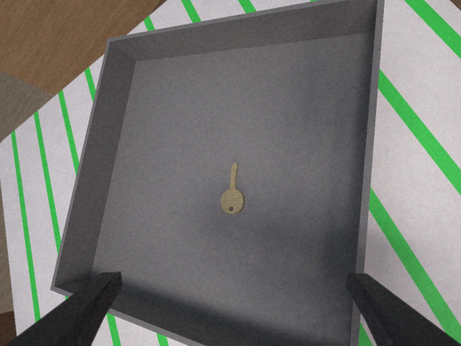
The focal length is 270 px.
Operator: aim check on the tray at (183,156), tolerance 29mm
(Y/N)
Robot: N
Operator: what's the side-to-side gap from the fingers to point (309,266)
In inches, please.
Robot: right by 2.1in
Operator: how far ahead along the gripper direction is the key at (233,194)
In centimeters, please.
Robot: 10.5cm
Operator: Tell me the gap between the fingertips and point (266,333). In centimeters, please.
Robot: 10.3cm
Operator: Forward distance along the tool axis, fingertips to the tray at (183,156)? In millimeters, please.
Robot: 144mm
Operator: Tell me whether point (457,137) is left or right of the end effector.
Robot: right
